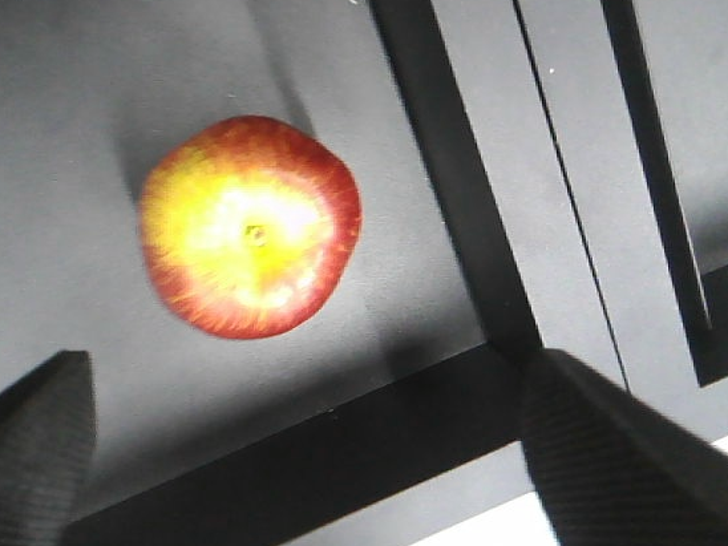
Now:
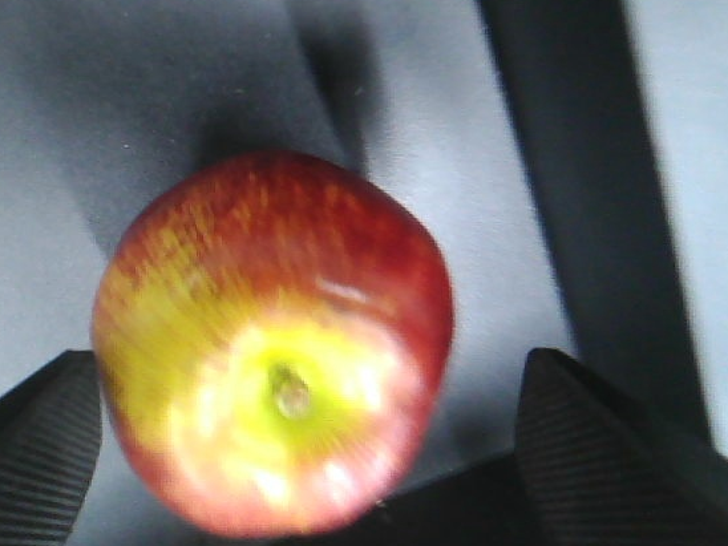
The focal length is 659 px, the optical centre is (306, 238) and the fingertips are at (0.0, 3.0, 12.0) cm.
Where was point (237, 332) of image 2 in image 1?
[227, 192]
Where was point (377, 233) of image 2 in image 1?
[308, 148]
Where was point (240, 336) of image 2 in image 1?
[229, 193]
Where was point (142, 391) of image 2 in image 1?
[171, 233]
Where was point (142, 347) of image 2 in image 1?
[173, 204]
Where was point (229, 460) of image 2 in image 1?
[221, 273]
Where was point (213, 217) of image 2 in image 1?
[214, 137]
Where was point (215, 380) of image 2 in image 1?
[215, 221]
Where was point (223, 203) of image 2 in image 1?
[221, 131]
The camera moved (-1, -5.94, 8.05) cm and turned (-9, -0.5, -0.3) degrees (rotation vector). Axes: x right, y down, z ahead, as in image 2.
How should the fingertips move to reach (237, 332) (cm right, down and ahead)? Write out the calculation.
Match in image 1: (227, 192)
Lens distortion: small
Corrected for the turn = (227, 192) rotated by (9, 0.5, 0.3) degrees = (232, 86)
Disparity in y = 86 − 332 = -246 px
Pixels from centre = 86 − 238 = -152 px
Depth = (focal length × move down − pixels from centre × move ahead) / disparity = (659 × (-5.94) − (-152) × 8.05) / (-246) = (-3914.46 − (-1223.6)) / (-246) = -2690.86 / (-246) = 10.9 cm
Right of the camera = (x − centre x) × depth / focal length = (237 − 306) × 10.9 / 659 = -1.1 cm
Down from the camera = (y − centre y) × depth / focal length = (332 − 238) × 10.9 / 659 = 1.6 cm
Offset = (right, down, depth) − fingertips = (-1.1, 1.6, 10.9) − (0.0, 3.0, 12.0) = (-1.1, -1.4, -1.1) cm
Between the fingers? maybe
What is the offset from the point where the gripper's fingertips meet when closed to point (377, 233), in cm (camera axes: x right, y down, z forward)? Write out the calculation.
Match in image 1: (308, 148)
Lens distortion: small
Corrected for the turn = (308, 148) rotated by (9, 0.5, 0.3) degrees = (315, 39)
Disparity in y = 39 − 233 = -194 px
Pixels from centre = 39 − 238 = -199 px
Depth = (focal length × move down − pixels from centre × move ahead) / disparity = (659 × (-5.94) − (-199) × 8.05) / (-194) = (-3914.46 − (-1601.95)) / (-194) = -2312.51 / (-194) = 11.9 cm
Right of the camera = (x − centre x) × depth / focal length = (377 − 306) × 11.9 / 659 = 1.3 cm
Down from the camera = (y − centre y) × depth / focal length = (233 − 238) × 11.9 / 659 = -0.1 cm
Offset = (right, down, depth) − fingertips = (1.3, -0.1, 11.9) − (0.0, 3.0, 12.0) = (1.3, -3.1, -0.1) cm
Between the fingers? no
